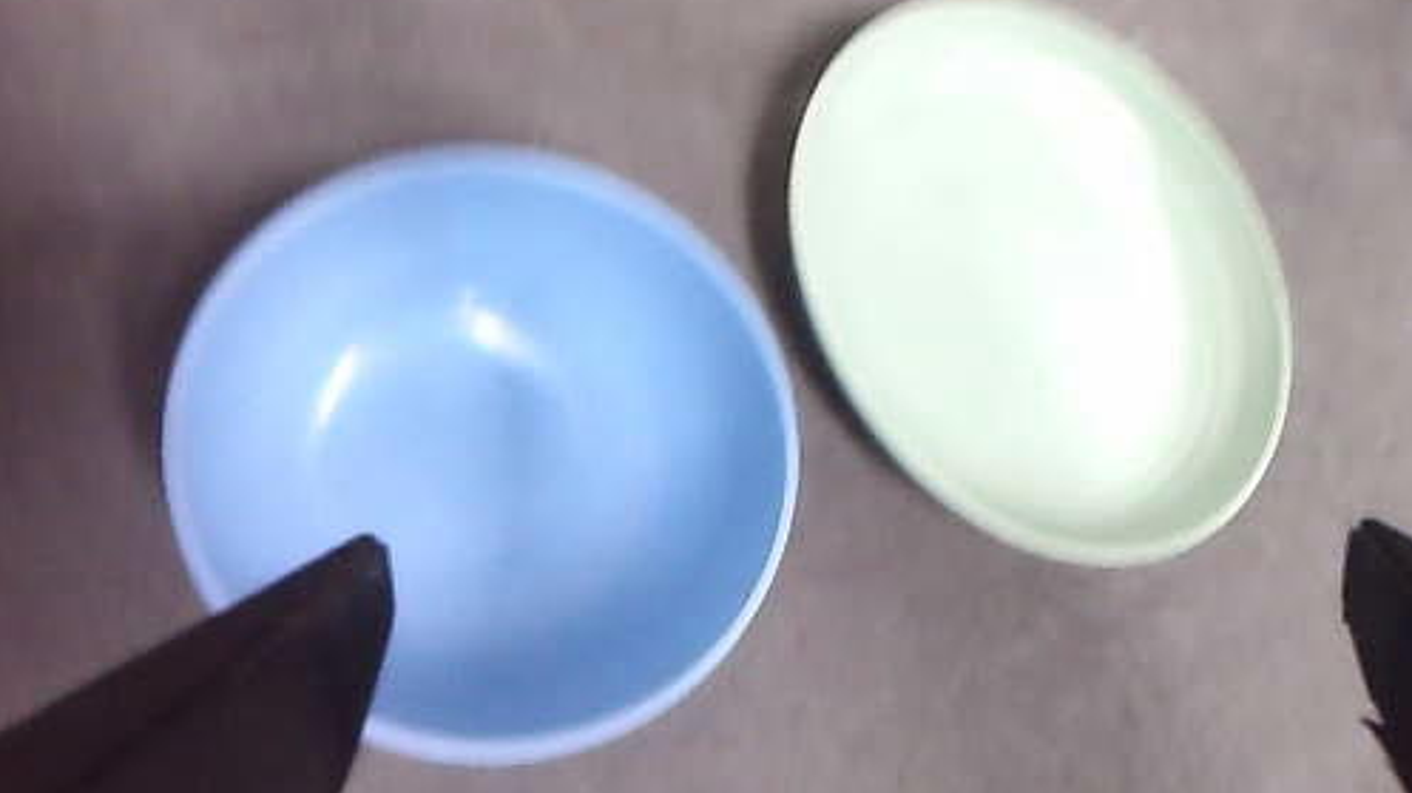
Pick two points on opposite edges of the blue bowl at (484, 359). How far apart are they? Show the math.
True size: about 14.0 cm
Edges: (245, 246), (729, 646)
Apparent size = sqrt((729 - 245)^2 + (646 - 246)^2) = 628 px
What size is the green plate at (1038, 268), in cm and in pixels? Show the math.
True size: about 19.7 cm
Edges: (859, 34), (1224, 521)
Apparent size = sqrt((1224 - 859)^2 + (521 - 34)^2) = 609 px
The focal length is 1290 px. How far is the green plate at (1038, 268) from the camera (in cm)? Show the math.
Distance = focal length * true size / apparent size = 1290 * 19.7 / 609 = 41.7 cm
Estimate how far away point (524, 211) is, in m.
0.323
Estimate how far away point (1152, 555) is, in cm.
40.1
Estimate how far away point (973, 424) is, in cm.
40.3
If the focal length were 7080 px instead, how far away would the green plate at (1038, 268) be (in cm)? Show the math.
Distance = focal length * true size / apparent size = 7080 * 19.7 / 609 = 229.0 cm
